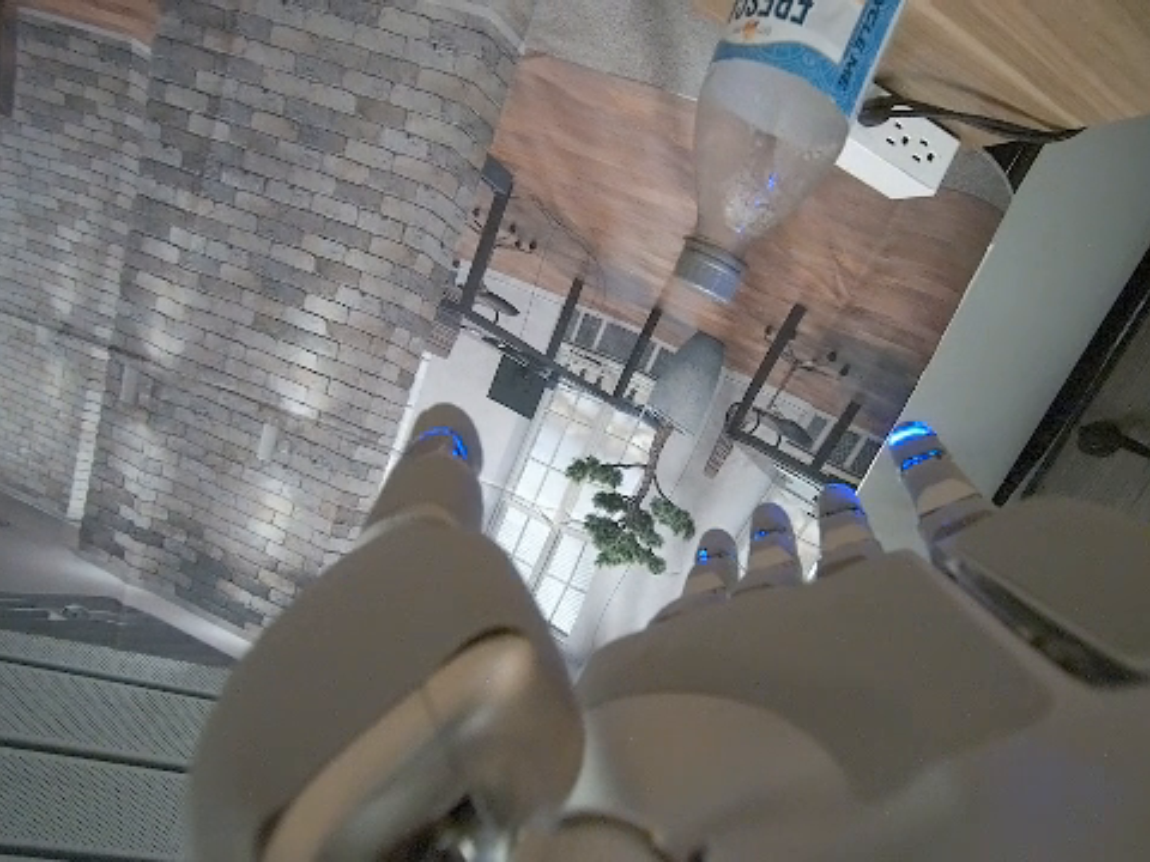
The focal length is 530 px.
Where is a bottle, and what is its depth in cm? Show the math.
Pixel: (801, 49)
Endpoints: (698, 102), (832, 160)
Span in the image = √((832 - 698)² + (160 - 102)²) = 146 px
Physical span ≈ 6.0 cm
Distance from the camera = focal length × physical span / span in the image = 530 × 6.0 / 146 = 21.8 cm
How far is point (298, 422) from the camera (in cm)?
59.4
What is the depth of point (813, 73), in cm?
20.0
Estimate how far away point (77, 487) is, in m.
0.575
